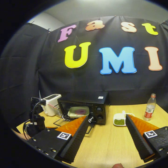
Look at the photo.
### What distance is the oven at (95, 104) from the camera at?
approx. 15.3 in

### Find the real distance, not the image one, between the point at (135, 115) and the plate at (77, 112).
approx. 16.7 in

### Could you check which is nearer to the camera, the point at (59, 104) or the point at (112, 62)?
the point at (59, 104)

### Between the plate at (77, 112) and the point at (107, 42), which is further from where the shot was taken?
the point at (107, 42)

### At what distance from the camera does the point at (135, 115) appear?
approx. 16.2 in

